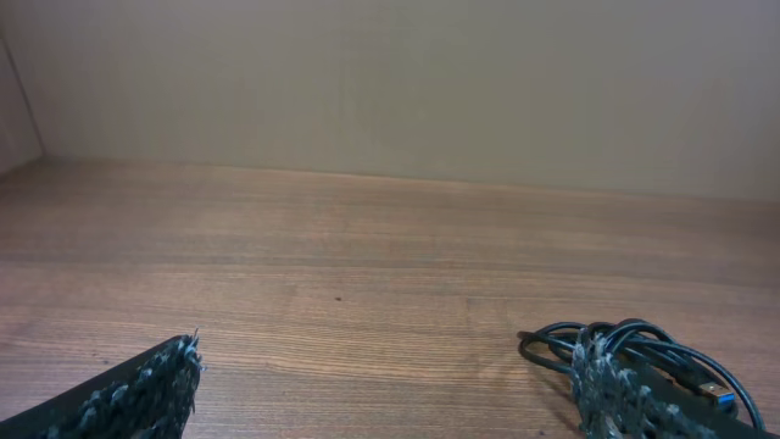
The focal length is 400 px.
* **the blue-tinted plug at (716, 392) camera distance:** 0.27 meters
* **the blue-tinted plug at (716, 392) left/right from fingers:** 0.22 meters to the right
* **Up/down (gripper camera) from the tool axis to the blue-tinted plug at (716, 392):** down
